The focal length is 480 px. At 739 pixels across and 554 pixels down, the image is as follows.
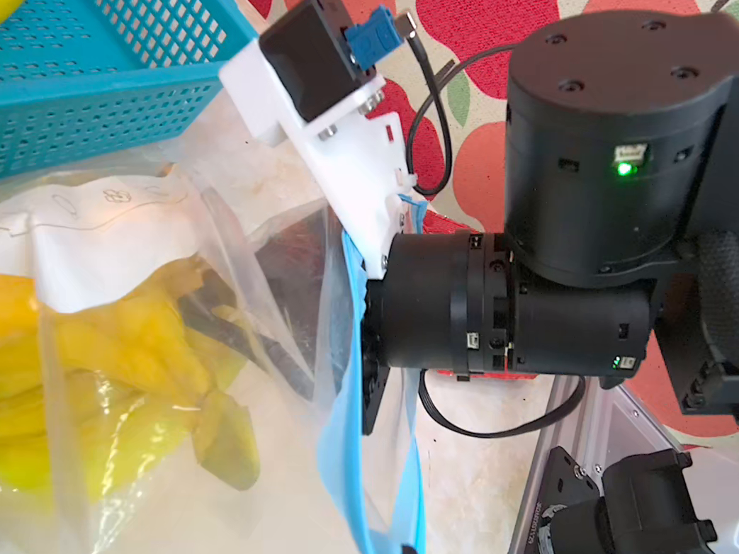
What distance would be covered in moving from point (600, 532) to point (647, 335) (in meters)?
0.28

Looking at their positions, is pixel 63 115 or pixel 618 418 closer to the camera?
pixel 63 115

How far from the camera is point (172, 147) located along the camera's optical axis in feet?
1.42

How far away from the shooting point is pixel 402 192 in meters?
0.21

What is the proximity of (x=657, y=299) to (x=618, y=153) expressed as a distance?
0.214 feet

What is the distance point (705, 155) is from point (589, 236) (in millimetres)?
35

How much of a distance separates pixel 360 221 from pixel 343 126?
3.5 centimetres

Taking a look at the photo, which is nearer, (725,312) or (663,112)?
(663,112)

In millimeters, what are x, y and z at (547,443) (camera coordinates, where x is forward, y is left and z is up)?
(507, -196, -172)

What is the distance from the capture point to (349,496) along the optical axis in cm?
8.4

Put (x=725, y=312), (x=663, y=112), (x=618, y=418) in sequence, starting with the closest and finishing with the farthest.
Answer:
(x=663, y=112) < (x=725, y=312) < (x=618, y=418)

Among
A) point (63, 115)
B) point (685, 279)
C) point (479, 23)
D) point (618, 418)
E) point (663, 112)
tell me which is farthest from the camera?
point (618, 418)

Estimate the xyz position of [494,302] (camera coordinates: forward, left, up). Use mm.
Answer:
(178, -48, -9)

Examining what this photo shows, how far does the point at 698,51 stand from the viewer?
0.12 meters

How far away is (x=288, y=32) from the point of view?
0.16 meters

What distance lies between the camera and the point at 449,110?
2.062 ft

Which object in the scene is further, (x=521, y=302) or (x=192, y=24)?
(x=192, y=24)

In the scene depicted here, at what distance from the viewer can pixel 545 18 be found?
53.4cm

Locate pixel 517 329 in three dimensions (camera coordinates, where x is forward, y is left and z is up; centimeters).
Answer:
(17.4, -5.5, -1.9)

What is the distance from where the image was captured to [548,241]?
6.13 inches

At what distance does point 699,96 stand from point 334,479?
0.387ft

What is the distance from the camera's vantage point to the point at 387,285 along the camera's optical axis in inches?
7.30

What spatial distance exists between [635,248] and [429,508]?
0.31m
